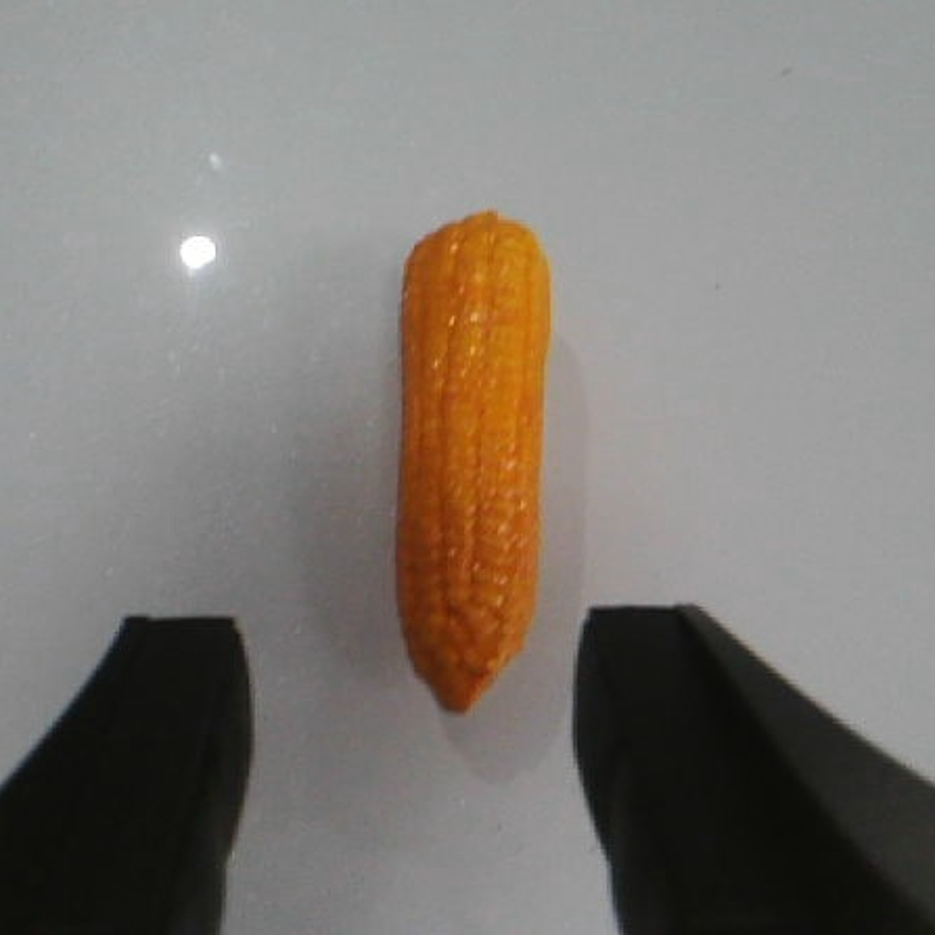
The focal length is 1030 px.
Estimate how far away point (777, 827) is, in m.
0.078
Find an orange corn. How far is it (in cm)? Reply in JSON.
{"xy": [477, 277], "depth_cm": 28.8}
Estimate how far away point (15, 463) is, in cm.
32.6
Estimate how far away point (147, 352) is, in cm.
33.6
